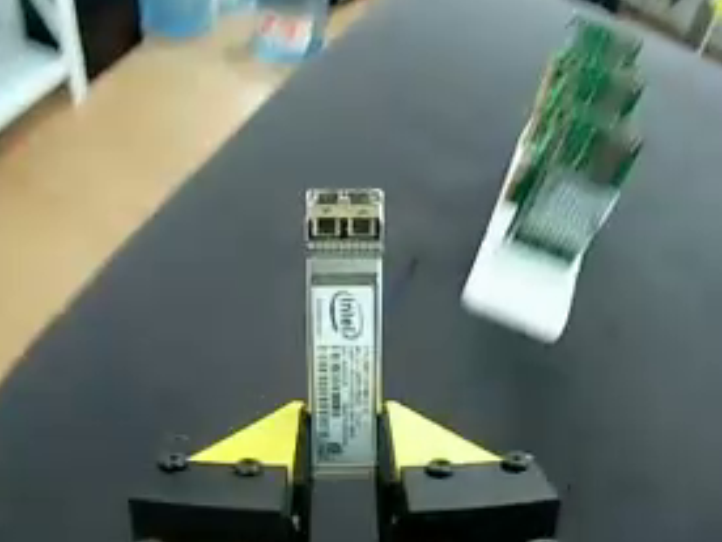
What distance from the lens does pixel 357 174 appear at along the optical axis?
453 mm

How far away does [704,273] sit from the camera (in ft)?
1.443

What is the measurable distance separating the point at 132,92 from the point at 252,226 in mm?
1489

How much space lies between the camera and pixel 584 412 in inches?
13.58

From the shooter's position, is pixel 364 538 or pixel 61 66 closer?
pixel 364 538

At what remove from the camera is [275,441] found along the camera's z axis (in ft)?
0.314

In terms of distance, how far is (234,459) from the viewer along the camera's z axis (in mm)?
88

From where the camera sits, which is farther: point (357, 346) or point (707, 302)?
point (707, 302)

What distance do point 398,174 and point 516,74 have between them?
249 millimetres

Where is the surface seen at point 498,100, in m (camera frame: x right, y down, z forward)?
(0.148, -0.178, 0.555)

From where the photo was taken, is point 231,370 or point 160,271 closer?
point 231,370

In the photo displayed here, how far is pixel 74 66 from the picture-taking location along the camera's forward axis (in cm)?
146.2

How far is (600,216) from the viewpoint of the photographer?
1.097 feet

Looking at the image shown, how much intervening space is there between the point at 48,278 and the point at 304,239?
40.42 inches

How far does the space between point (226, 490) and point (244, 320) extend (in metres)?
0.280

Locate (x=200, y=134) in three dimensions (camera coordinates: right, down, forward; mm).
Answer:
(-475, -394, 1537)

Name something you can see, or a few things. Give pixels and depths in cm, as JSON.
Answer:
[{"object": "optical module", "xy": [343, 302], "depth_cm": 10.2}]

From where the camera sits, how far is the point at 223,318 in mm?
352
